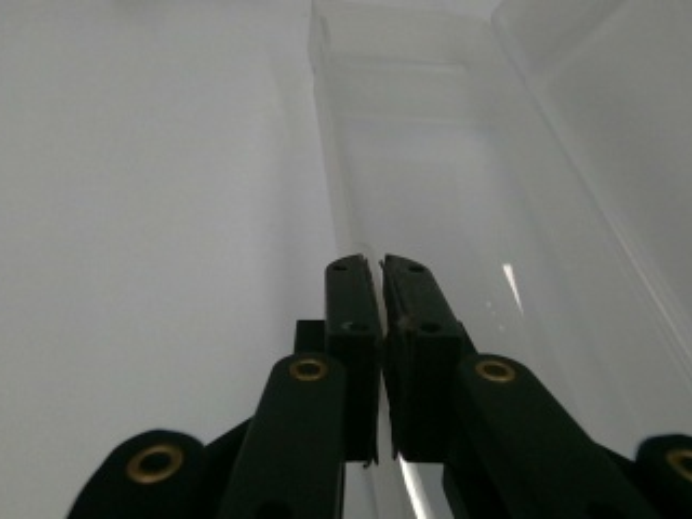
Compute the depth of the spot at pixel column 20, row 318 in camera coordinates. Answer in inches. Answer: 5.3 in
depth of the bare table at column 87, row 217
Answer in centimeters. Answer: 15.4 cm
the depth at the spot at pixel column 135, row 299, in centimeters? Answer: 14.2 cm
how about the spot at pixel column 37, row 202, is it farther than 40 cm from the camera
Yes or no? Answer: No
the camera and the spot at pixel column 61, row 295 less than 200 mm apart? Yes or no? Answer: Yes
